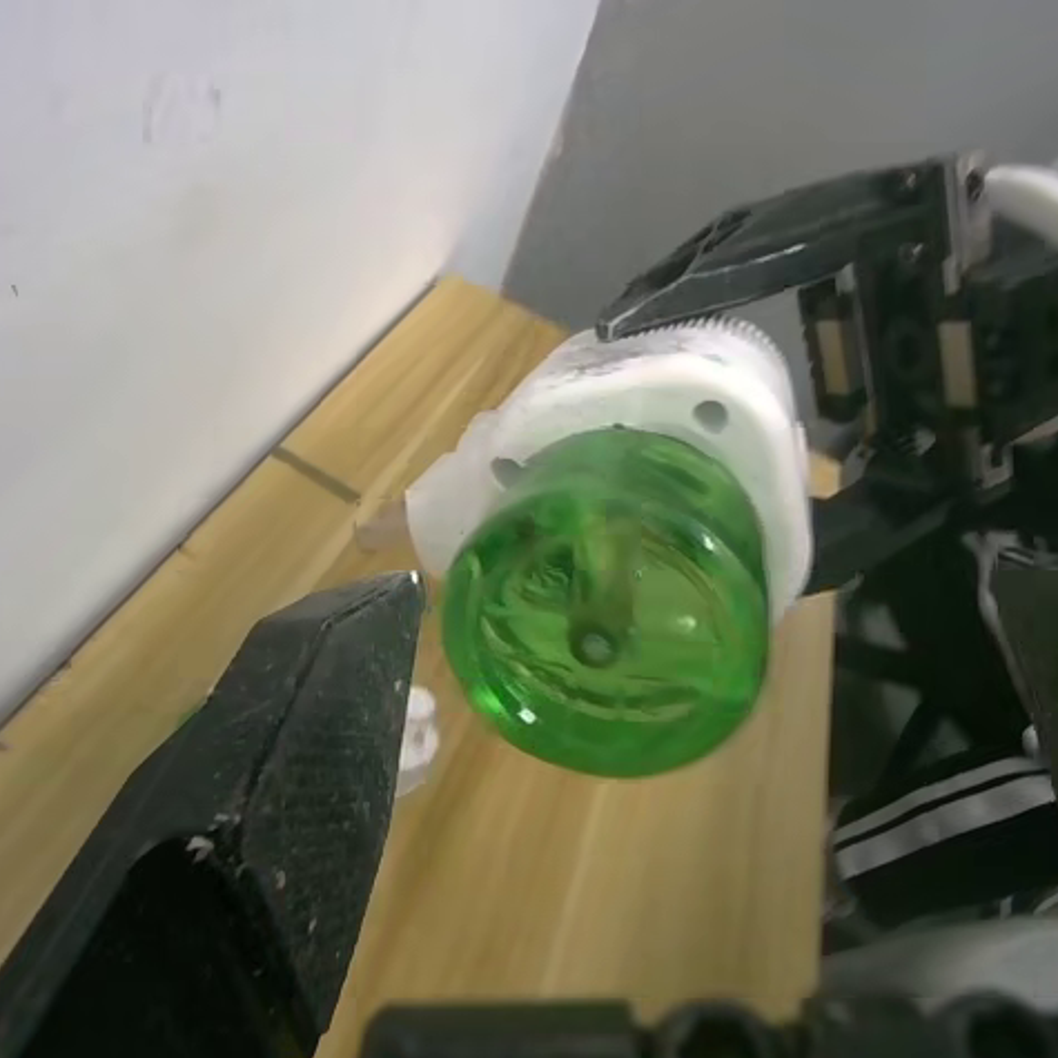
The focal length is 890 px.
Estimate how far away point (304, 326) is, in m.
0.388
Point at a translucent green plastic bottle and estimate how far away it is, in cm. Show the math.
Pixel: (604, 602)
Endpoints: (605, 430), (605, 774)
Span in pixels = 774 − 430 = 344 px
True span ≈ 4.9 cm
Distance = focal length × true span / span in pixels = 890 × 4.9 / 344 = 12.7 cm
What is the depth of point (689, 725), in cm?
12.1
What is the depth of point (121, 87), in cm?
20.9
